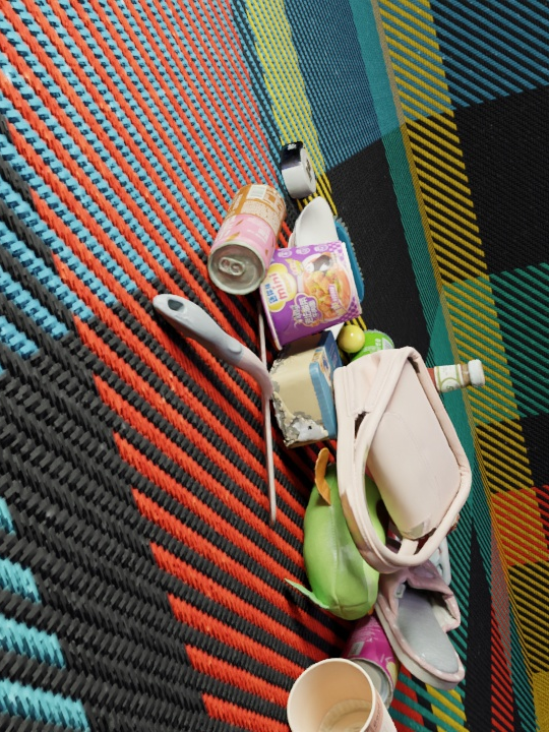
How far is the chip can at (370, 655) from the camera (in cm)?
106.6
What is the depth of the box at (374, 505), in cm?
116.6
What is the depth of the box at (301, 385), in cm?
102.7
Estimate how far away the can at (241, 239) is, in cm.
92.0
